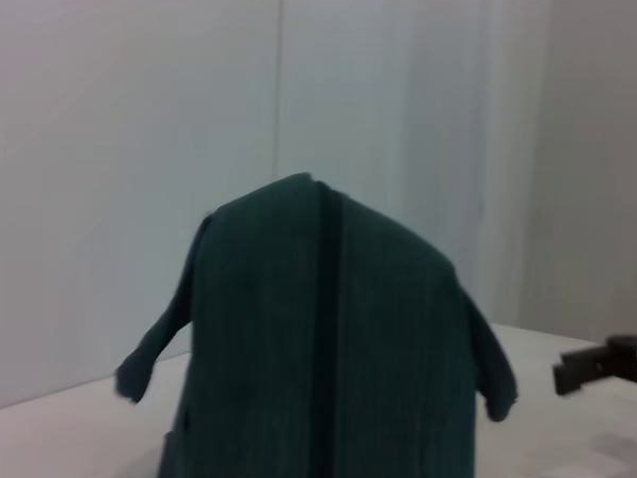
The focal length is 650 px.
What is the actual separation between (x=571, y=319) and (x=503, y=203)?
12.39 inches

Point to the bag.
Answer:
[325, 351]

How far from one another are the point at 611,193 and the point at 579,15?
1.223 feet

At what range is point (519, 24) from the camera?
129.0 cm

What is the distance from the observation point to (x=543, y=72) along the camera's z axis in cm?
141.2

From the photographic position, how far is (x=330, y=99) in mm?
803

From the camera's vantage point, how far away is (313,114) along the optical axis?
77.7 centimetres

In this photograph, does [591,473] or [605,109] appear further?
[605,109]

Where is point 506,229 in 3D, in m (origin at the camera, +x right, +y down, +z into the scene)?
(0.399, -0.019, 1.393)

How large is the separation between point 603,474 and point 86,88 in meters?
0.48

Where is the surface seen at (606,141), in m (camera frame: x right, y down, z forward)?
(0.594, -0.202, 1.367)

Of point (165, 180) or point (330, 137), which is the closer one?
point (165, 180)

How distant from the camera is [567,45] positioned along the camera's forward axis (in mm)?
1382

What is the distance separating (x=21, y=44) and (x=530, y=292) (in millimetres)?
1243

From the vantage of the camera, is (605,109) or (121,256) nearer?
(121,256)

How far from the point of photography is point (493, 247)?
1339 millimetres

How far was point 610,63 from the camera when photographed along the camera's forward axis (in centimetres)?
134.3

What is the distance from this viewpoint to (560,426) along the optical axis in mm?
544
